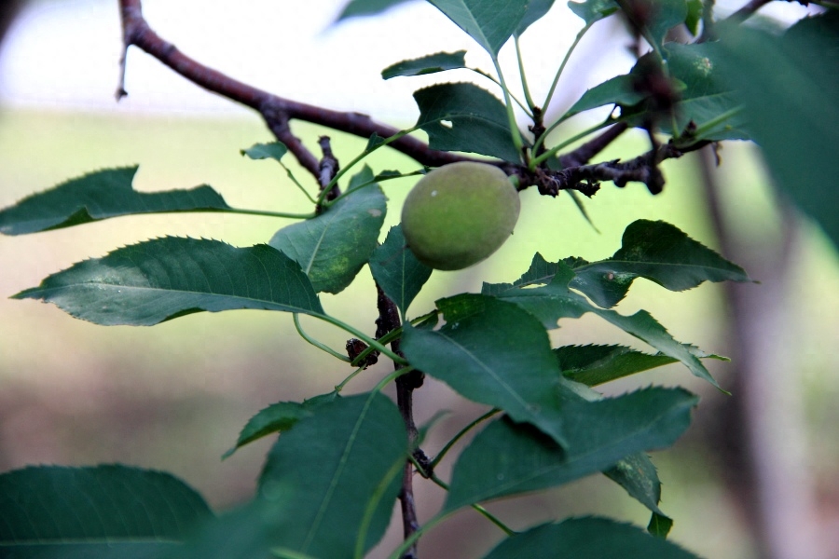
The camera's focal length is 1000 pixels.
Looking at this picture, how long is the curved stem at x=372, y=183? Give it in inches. 1.3
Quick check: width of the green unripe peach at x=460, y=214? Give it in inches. 1.2
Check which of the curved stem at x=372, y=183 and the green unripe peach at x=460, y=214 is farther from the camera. curved stem
